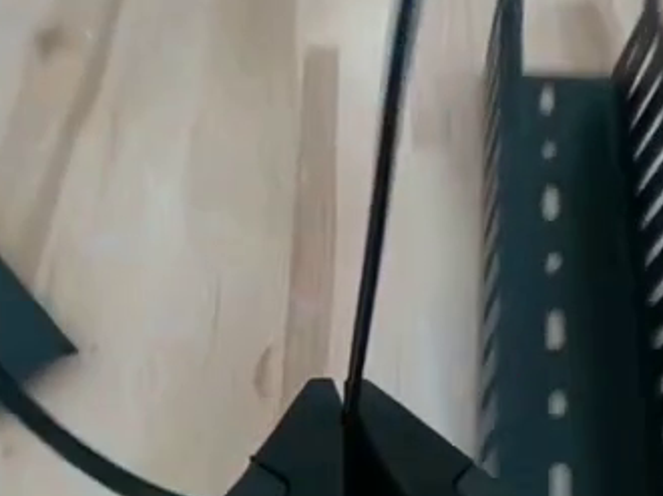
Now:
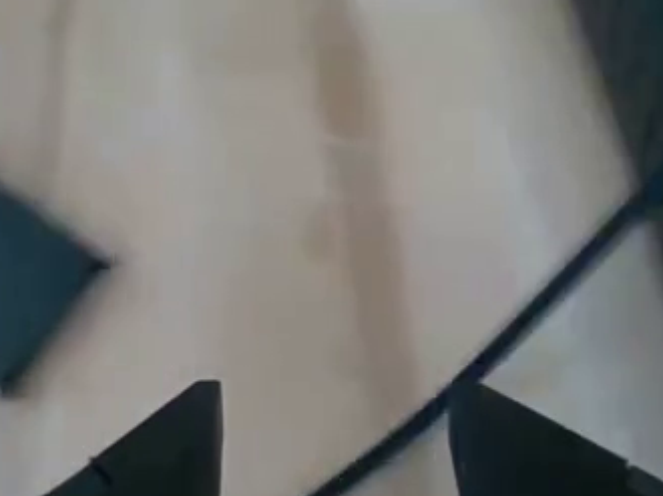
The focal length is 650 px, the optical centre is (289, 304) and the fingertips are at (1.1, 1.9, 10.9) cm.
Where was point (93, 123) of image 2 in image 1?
[88, 215]
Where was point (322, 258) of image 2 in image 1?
[261, 391]
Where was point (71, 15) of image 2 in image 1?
[90, 112]
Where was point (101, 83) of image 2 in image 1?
[103, 181]
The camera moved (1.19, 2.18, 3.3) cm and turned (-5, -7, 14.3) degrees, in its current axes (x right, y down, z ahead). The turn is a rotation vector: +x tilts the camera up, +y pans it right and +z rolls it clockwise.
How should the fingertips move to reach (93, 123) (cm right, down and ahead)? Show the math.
In image 1: (88, 215)
Lens distortion: small
With the camera's turn undone = (88, 215) rotated by (5, 7, -14.3) degrees = (147, 203)
Parallax in y = 203 - 123 = 80 px
Pixels from centre = 203 - 304 = -101 px
Depth = (focal length * move down - pixels from centre * move ahead) / parallax = (650 * 2.18 - (-101) * 3.3) / 80 = (1417 - (-333.3)) / 80 = 1750.3 / 80 = 21.9 cm
Right of the camera = (x - centre x) * depth / focal length = (93 - 289) * 21.9 / 650 = -6.6 cm
Down from the camera = (y - centre y) * depth / focal length = (123 - 304) * 21.9 / 650 = -6.1 cm
Offset = (right, down, depth) - fingertips = (-6.6, -6.1, 21.9) - (1.1, 1.9, 10.9) = (-7.7, -8.0, 11.0) cm
Between the fingers? no
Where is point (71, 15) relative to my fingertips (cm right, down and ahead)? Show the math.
In image 1: (90, 112)
Lens distortion: small
With the camera's turn undone = (90, 112) rotated by (5, 7, -14.3) degrees = (122, 102)
Parallax in y = 102 - 15 = 87 px
Pixels from centre = 102 - 304 = -202 px
Depth = (focal length * move down - pixels from centre * move ahead) / parallax = (650 * 2.18 - (-202) * 3.3) / 87 = (1417 - (-666.6)) / 87 = 2083.6 / 87 = 23.9 cm
Right of the camera = (x - centre x) * depth / focal length = (71 - 289) * 23.9 / 650 = -8.0 cm
Down from the camera = (y - centre y) * depth / focal length = (15 - 304) * 23.9 / 650 = -10.6 cm
Offset = (right, down, depth) - fingertips = (-8.0, -10.6, 23.9) - (1.1, 1.9, 10.9) = (-9.1, -12.5, 13.0) cm
Between the fingers? no
